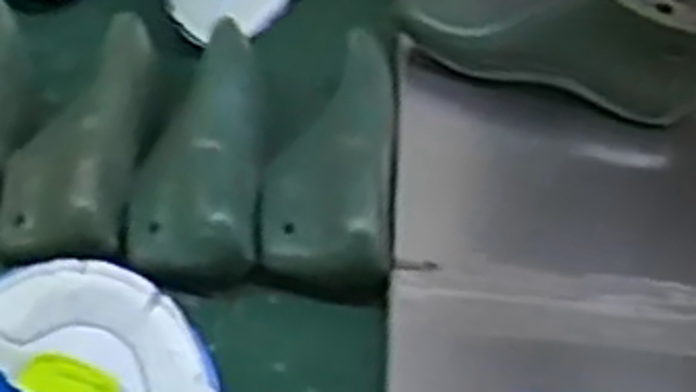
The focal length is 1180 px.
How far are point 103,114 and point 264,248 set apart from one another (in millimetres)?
150

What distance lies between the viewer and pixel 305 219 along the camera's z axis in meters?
0.785

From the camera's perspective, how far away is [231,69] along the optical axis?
0.852m

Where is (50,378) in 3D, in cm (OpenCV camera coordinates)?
(-17.5, 10.7, 67.7)

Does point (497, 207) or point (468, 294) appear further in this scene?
point (497, 207)

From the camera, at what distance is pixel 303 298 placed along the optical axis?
2.563 ft

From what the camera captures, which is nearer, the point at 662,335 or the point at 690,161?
the point at 662,335

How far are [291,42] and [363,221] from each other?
29.0 cm

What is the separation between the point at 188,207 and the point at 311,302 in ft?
0.341

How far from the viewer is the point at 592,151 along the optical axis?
944 millimetres

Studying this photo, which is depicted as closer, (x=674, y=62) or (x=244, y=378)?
(x=244, y=378)

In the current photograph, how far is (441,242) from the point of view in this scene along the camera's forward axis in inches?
39.60

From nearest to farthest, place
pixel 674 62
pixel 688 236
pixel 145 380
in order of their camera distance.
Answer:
pixel 145 380, pixel 674 62, pixel 688 236

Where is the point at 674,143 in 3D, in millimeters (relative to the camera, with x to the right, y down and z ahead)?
(246, -39, 915)

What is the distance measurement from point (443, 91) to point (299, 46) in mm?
127

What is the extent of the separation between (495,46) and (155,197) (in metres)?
0.277

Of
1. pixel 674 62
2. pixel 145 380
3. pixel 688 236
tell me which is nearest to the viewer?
pixel 145 380

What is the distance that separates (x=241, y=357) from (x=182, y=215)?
0.344 ft

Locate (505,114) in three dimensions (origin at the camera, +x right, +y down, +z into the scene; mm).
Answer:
(128, -66, 975)

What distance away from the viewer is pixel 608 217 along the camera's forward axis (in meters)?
0.949

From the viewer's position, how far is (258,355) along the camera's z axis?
752 millimetres

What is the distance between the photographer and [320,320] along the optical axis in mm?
773

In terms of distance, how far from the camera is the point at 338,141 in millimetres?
820
